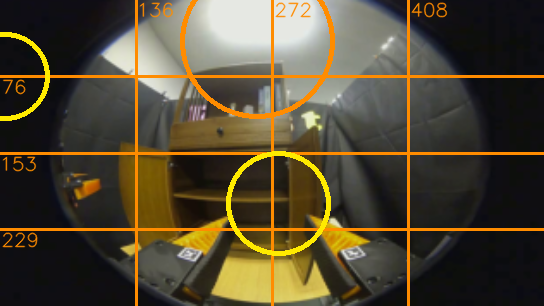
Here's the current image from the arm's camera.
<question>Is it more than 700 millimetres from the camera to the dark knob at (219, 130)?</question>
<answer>No.</answer>
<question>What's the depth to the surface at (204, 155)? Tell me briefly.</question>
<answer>Close to 774 millimetres.</answer>
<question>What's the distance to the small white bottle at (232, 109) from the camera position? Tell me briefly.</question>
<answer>About 794 millimetres.</answer>
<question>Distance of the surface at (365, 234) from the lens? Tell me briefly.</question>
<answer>Close to 693 millimetres.</answer>
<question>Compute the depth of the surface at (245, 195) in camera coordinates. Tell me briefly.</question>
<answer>Estimated at 580 millimetres.</answer>
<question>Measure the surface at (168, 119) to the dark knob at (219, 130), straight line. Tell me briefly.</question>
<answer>Just about 1010 millimetres.</answer>
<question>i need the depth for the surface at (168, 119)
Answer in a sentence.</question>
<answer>Its depth is about 1077 millimetres.</answer>
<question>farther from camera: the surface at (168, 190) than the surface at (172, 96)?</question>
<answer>No.</answer>
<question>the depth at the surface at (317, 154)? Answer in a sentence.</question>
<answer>The surface at (317, 154) sits about 262 millimetres away.</answer>
